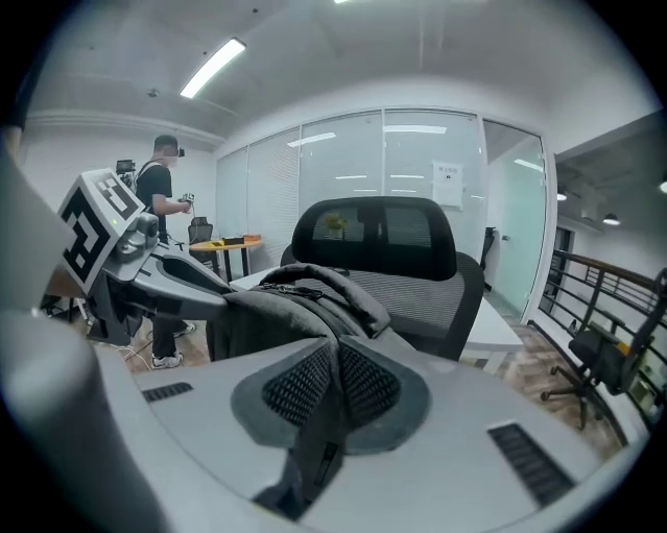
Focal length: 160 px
Judging by eye, point (462, 345) is 0.26 m from the camera.
Judging by eye, point (189, 238) is 2.29 m from the camera.
Judging by eye, point (276, 240) is 2.25 m from the camera.
Judging by eye, point (356, 141) is 1.50 m from the camera.
Judging by eye, point (458, 236) is 1.35 m from the camera.
Judging by eye, point (274, 147) is 1.90 m from the camera.
Point (225, 177) and point (462, 345) are 3.68 m apart.
Measured from the camera, point (225, 177) is 2.42 m away.
